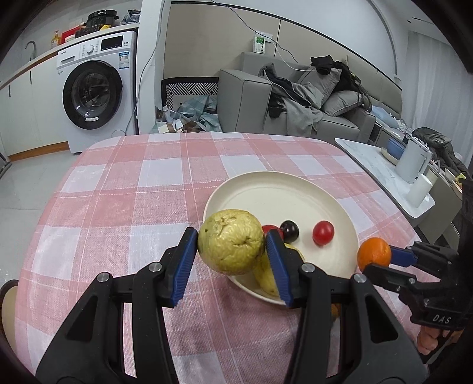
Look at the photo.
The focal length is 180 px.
Operator: If a strip of tape covers one side edge of the picture far enough to hide the orange near (375, 250) but not the larger yellow fruit near (230, 240), which edge is it on: left or right?
Robot: right
Operator: Were the orange near (375, 250) swapped with the larger yellow fruit near (230, 240), would the orange near (375, 250) move toward the right side of the frame?
Robot: no
